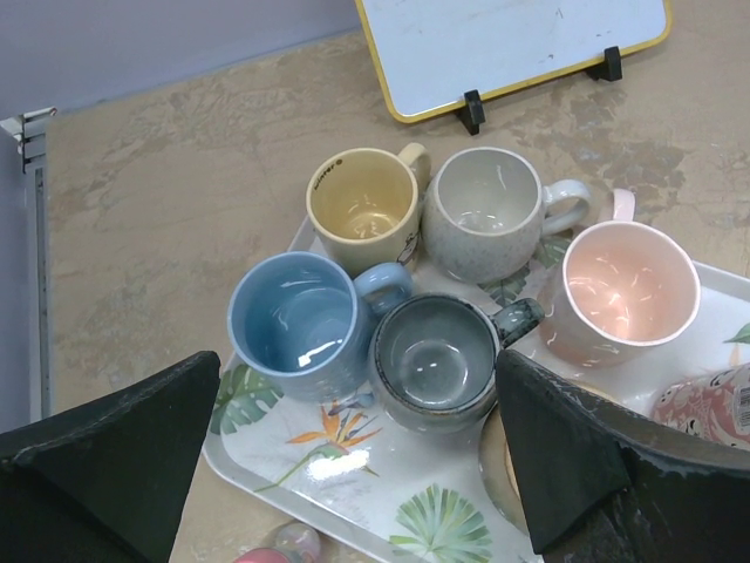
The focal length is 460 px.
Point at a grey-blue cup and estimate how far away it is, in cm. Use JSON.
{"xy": [436, 346], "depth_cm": 36.1}
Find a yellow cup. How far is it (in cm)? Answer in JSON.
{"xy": [366, 190], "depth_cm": 36.9}
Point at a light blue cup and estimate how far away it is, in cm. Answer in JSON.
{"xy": [300, 321], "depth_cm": 38.2}
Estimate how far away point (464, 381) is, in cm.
34.9
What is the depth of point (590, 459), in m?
0.084
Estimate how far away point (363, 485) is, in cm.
34.7
